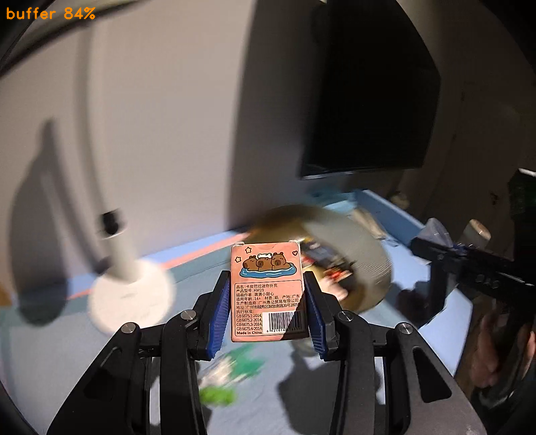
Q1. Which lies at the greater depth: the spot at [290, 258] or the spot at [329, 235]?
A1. Looks like the spot at [329, 235].

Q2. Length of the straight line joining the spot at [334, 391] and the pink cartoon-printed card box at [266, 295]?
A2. Around 22.8 cm.

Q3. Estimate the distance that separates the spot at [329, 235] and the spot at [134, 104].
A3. 46.2 cm or so.

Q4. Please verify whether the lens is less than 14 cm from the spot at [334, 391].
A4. No

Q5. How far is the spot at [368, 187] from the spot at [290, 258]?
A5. Best guess: 84.2 cm.

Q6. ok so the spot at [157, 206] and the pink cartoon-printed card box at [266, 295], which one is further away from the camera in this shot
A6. My answer is the spot at [157, 206].

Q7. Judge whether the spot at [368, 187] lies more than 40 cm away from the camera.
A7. Yes

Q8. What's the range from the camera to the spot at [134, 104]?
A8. Estimated at 22.0 cm.

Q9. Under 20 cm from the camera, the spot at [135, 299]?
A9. No

